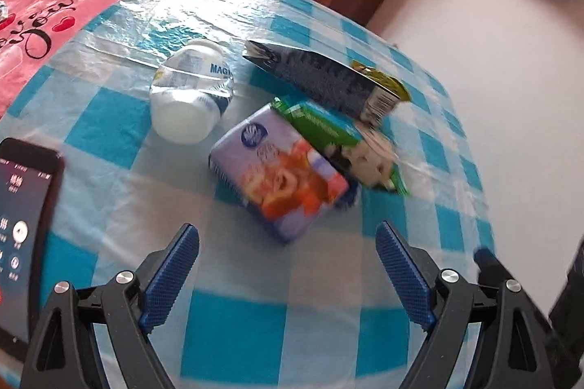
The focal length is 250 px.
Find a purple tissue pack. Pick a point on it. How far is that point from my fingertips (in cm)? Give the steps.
Where the fingertips would meet: at (286, 223), depth ≈ 13.1 cm
Purple tissue pack: at (280, 177), depth ≈ 14.2 cm
Ahead = object depth − fingertip depth = 14.2 − 13.1 = 1.1 cm
Right of the fingertips ≈ -0.3 cm
Down from the fingertips ≈ -2.4 cm
Straight-line distance = √(ahead² + right² + down²) = √(1.1² + (-0.3)² + (-2.4)²) = 2.7 cm
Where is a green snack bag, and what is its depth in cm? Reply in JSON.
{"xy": [343, 140], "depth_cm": 16.0}
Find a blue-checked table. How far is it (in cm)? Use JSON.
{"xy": [249, 332], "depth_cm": 11.5}
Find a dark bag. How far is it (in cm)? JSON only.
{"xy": [323, 75], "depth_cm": 18.3}
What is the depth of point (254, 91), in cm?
21.0
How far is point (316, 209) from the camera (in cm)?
14.1
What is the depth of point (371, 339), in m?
0.14
